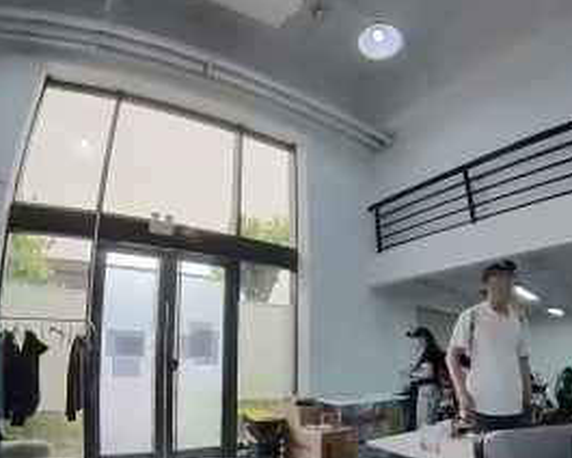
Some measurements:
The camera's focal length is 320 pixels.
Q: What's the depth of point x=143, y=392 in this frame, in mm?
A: That's 2854 mm.
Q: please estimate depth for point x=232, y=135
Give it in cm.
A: Roughly 472.3 cm from the viewpoint.
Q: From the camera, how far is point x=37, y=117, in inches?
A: The camera is 129.7 in from point x=37, y=117.
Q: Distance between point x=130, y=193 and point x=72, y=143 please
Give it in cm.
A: That's roughly 91.7 cm.
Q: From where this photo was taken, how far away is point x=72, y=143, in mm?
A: About 3433 mm.
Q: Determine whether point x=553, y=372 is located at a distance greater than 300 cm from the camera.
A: yes
